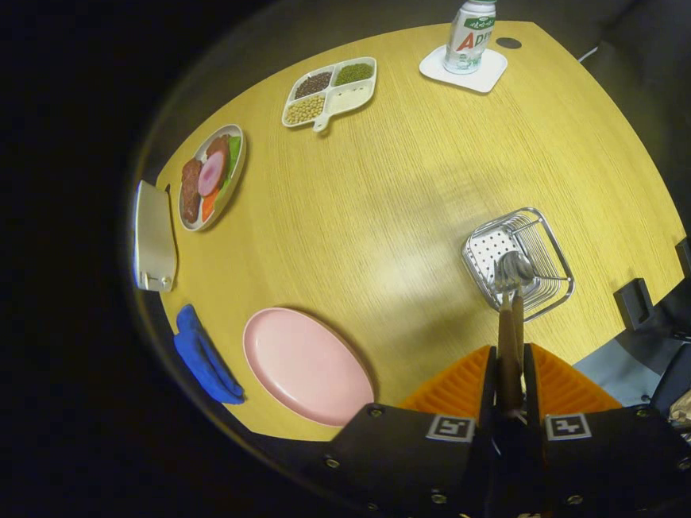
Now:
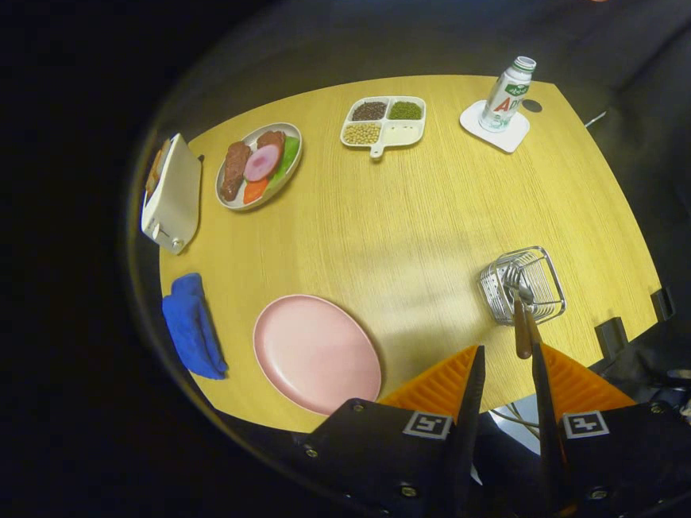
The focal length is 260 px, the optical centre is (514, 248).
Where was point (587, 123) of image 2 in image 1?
[579, 58]
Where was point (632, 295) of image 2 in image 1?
[654, 248]
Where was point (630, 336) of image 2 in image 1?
[654, 299]
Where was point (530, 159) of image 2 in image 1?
[512, 97]
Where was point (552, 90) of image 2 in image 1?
[531, 27]
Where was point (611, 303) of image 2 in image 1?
[631, 260]
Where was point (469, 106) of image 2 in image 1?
[430, 52]
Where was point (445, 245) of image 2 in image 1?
[416, 216]
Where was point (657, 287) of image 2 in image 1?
[681, 235]
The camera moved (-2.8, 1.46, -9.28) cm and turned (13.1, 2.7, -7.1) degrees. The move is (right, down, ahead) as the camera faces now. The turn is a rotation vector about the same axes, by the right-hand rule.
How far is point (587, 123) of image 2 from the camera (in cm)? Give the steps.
Match in image 1: (579, 58)
Lens distortion: too large to triangulate
Depth by eye ≈ 88.8 cm
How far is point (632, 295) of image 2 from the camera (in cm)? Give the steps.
Match in image 1: (654, 248)
Lens distortion: too large to triangulate
Depth by eye ≈ 51.3 cm
